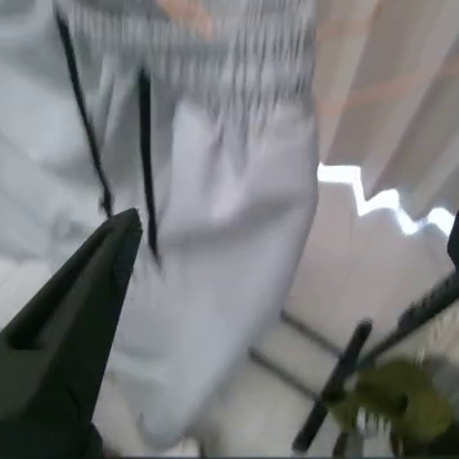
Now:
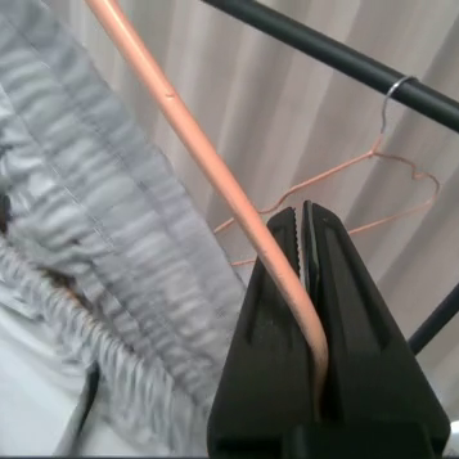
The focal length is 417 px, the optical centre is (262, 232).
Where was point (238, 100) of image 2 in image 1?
out of view
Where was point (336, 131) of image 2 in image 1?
out of view
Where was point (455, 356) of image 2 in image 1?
out of view
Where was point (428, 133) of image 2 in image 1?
out of view
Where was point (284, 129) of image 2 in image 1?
out of view
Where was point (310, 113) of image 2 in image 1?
out of view
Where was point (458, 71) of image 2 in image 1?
out of view
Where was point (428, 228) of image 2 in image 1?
out of view
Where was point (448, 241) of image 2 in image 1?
out of view
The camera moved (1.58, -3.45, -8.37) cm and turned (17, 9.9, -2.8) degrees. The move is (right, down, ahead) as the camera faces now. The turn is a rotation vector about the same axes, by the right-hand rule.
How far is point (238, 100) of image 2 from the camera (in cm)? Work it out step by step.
In image 1: out of view, so can't triangulate
Depth: about 121.9 cm
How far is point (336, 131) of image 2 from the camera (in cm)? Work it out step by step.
In image 1: out of view, so can't triangulate
Depth: about 111.5 cm
